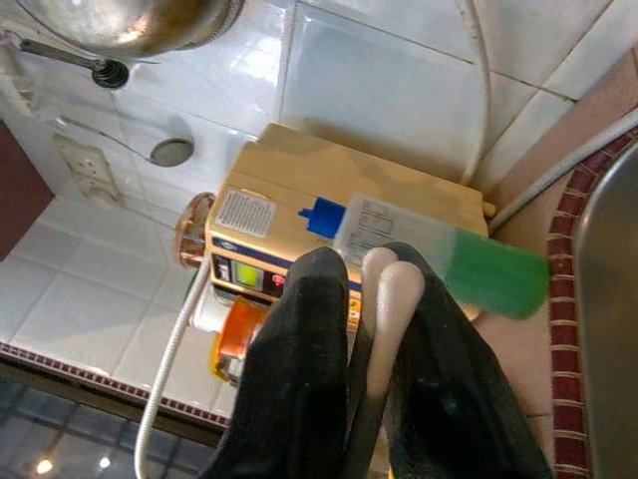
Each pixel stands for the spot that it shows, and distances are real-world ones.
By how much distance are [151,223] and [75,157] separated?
19.0 centimetres

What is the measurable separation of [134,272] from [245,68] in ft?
2.022

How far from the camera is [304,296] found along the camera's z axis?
0.071m

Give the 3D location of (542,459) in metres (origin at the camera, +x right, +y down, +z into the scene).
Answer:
(0.031, 0.030, 0.054)

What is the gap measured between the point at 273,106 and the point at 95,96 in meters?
0.255

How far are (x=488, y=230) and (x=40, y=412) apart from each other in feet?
3.303

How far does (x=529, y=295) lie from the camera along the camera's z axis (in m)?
0.311

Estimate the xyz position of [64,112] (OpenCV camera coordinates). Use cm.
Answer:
(-35.7, -17.5, 56.7)

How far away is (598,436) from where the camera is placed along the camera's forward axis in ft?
0.808

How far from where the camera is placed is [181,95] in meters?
0.490

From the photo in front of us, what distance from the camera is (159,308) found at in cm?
86.7

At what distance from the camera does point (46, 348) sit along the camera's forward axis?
82.3cm

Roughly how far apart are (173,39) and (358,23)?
158mm

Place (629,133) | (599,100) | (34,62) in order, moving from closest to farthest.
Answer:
(629,133)
(599,100)
(34,62)

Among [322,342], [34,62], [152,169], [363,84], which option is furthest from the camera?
[152,169]

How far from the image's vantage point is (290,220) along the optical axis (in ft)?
1.195

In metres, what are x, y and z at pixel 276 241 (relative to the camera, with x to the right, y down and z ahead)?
(-0.036, 0.006, 0.355)

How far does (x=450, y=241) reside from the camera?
0.310 m

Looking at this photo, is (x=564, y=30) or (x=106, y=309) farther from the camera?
(x=106, y=309)

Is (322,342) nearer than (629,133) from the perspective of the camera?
Yes

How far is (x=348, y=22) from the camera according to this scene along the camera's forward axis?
1.161 ft

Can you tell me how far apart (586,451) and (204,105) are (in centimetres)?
48.8

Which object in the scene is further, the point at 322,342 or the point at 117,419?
the point at 117,419
